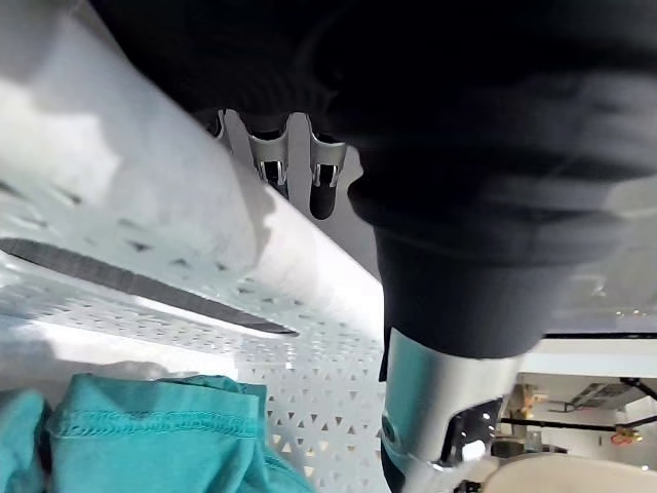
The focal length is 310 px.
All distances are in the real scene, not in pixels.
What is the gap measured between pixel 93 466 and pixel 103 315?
0.068m

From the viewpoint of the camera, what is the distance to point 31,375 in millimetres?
164

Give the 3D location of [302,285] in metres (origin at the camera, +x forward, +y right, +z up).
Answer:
(0.111, -0.012, -0.010)

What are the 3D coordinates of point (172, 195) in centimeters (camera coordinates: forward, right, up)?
(6.6, -3.5, 1.3)

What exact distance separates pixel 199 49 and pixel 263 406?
212mm

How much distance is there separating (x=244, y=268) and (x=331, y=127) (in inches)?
1.91

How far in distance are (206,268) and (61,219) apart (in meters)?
0.033

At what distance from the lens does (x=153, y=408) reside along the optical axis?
15.8 centimetres

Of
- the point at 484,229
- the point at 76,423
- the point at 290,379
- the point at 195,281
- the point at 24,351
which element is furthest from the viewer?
the point at 290,379

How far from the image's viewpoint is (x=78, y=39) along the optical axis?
4.7cm

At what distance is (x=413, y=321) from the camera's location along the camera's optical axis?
2.81 inches

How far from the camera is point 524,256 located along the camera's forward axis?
55mm

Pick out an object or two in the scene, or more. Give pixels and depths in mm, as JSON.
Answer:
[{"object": "basket wall", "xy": [154, 268], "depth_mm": 86}, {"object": "teal garment", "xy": [134, 432], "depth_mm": 147}]

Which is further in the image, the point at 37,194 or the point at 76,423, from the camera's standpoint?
the point at 76,423

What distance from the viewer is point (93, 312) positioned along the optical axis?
15.6 cm

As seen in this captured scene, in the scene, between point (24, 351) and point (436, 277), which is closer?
point (436, 277)

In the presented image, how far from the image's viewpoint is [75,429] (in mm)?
129

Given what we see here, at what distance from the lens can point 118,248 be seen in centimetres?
7.5
